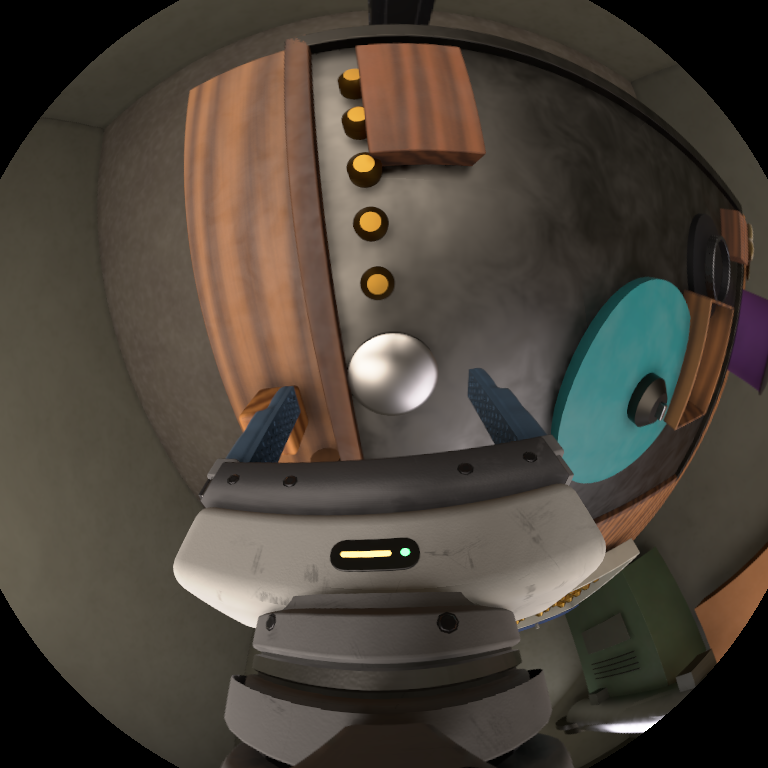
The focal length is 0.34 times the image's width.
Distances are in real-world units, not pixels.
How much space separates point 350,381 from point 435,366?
0.267ft

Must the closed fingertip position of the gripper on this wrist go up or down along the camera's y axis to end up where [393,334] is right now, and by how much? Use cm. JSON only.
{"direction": "up", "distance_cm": 4.8}

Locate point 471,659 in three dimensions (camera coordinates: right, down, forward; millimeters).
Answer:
(14, 44, 24)

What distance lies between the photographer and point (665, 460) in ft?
1.225

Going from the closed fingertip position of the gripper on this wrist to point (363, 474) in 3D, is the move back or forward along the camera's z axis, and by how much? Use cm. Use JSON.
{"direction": "back", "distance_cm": 9.3}

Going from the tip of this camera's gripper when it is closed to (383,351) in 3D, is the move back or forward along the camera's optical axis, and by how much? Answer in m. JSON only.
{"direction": "forward", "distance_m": 0.069}

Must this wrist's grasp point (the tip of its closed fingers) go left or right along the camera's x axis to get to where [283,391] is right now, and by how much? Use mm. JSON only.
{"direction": "left", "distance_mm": 60}

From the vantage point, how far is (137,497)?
1026 mm

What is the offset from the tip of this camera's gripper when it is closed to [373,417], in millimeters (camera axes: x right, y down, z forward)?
(-10, 31, 113)

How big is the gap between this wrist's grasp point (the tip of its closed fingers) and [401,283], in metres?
0.107

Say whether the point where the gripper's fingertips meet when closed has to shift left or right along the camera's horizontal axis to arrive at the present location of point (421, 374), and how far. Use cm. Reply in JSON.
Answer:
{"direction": "right", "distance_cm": 3.7}

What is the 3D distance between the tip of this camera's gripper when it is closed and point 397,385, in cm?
8.6

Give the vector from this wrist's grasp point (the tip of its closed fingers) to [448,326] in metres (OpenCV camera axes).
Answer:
(0.061, -0.058, 0.070)

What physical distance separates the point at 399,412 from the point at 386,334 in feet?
0.265

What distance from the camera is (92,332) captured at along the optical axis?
2.646 ft

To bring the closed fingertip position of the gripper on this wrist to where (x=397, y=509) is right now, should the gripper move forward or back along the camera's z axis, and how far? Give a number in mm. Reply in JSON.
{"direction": "back", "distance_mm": 104}

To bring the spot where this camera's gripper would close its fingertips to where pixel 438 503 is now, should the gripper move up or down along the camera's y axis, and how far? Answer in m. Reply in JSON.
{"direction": "down", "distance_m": 0.025}

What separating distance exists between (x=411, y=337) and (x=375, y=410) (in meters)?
0.082

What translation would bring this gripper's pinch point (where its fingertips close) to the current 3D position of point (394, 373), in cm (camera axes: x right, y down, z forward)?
(1.1, -1.4, 7.9)

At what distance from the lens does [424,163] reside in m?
0.164
